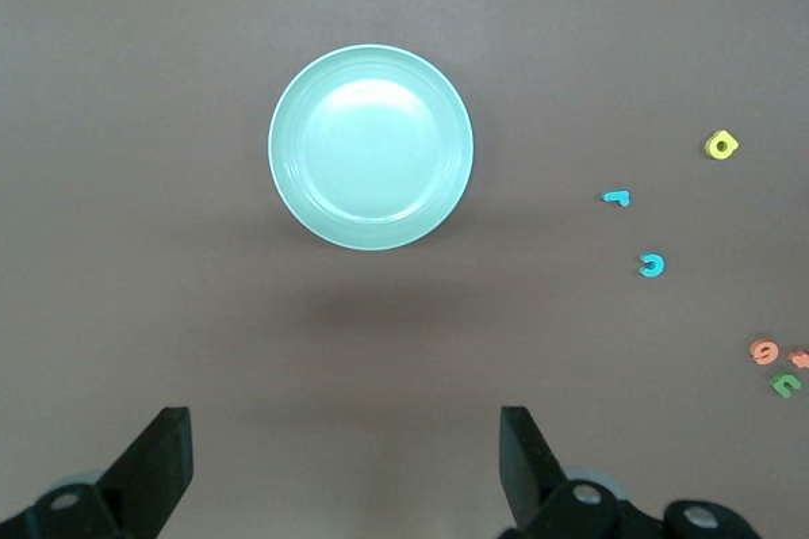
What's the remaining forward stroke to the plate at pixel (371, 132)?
0.368 metres
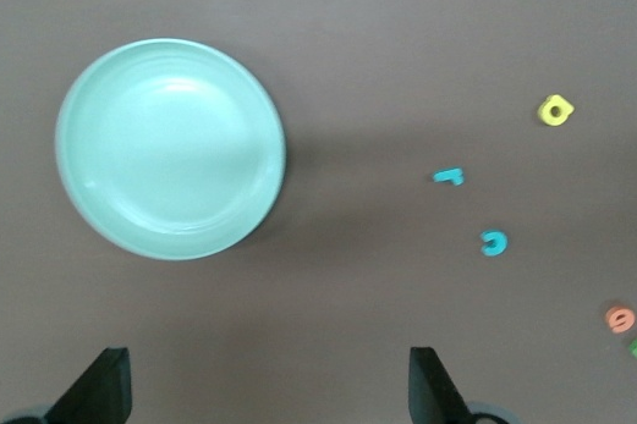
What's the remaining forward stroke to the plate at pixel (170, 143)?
0.276 metres
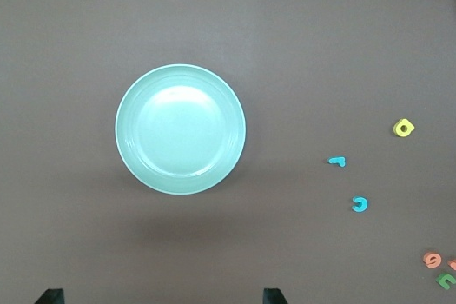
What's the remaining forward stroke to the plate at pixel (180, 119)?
0.372 metres
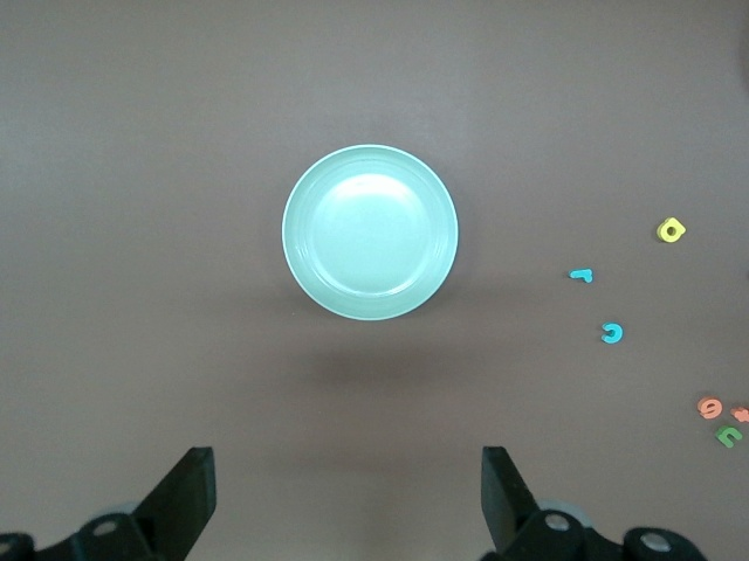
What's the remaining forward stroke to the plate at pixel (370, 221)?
0.371 metres
